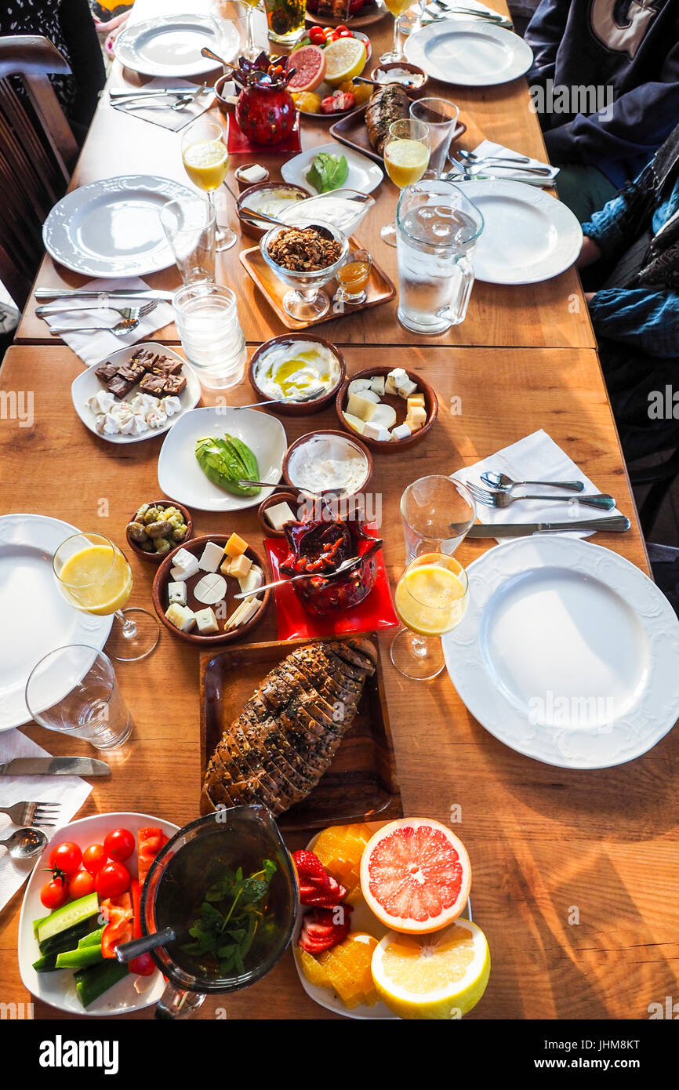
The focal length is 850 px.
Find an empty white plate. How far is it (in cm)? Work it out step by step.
Pixel: (112, 226)
Endpoints: (45, 246), (194, 195)
Apparent size = √((194 - 45)² + (246 - 195)²) = 157 px
Physical size ≈ 24.9 cm
Depth = focal length · physical size / apparent size = 850 · 24.9 / 157 = 134.8 cm
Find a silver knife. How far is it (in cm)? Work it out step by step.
Pixel: (547, 528)
Endpoints: (469, 532), (630, 523)
Apparent size = √((630 - 469)² + (532 - 523)²) = 161 px
Physical size ≈ 20.0 cm
Depth = focal length · physical size / apparent size = 850 · 20.0 / 161 = 105.6 cm
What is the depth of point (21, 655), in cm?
97.2
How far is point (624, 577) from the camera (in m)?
1.00
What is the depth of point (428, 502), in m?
1.05
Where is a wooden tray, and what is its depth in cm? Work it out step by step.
Pixel: (351, 761)
Endpoints: (201, 656), (401, 807)
Apparent size = √((401 - 201)² + (807 - 656)²) = 251 px
Physical size ≈ 27.1 cm
Depth = focal length · physical size / apparent size = 850 · 27.1 / 251 = 91.8 cm
